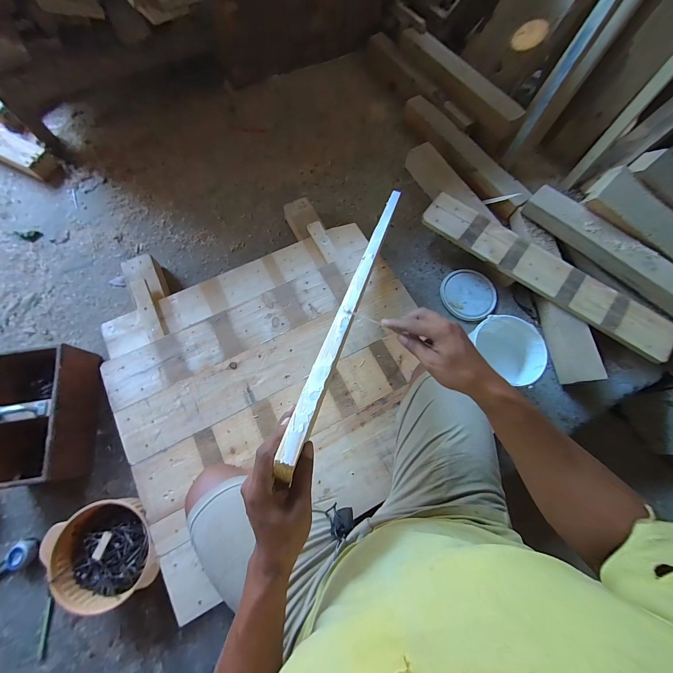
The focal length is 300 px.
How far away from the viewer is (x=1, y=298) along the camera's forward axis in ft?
3.206

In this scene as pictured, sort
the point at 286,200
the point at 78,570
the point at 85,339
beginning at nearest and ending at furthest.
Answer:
1. the point at 78,570
2. the point at 85,339
3. the point at 286,200

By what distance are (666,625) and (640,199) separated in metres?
1.224

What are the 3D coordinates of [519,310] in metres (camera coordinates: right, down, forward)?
(0.610, -0.086, 0.986)

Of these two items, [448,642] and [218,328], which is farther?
[218,328]

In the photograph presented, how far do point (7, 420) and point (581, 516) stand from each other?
113.2cm

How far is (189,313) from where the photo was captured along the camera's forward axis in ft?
2.780

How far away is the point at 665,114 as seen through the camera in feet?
3.243

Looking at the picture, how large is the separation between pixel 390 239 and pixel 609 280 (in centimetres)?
71.0

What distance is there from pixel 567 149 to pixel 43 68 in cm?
197.5

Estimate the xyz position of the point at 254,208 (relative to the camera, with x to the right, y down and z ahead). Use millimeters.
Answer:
(-297, -461, 1069)

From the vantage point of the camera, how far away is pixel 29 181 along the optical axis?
1109 mm

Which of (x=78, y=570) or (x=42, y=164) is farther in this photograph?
(x=42, y=164)

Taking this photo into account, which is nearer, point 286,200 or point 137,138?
point 286,200

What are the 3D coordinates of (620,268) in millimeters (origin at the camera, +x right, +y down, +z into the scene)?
(872, -209, 910)

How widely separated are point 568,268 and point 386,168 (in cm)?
74.1

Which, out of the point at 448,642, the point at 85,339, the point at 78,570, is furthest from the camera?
the point at 85,339

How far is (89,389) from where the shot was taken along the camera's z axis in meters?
0.830

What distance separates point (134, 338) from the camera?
807mm

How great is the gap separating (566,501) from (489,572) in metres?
0.162

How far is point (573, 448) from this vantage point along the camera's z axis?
323 mm

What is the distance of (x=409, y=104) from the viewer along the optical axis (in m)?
1.191

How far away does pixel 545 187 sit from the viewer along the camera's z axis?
0.993 m
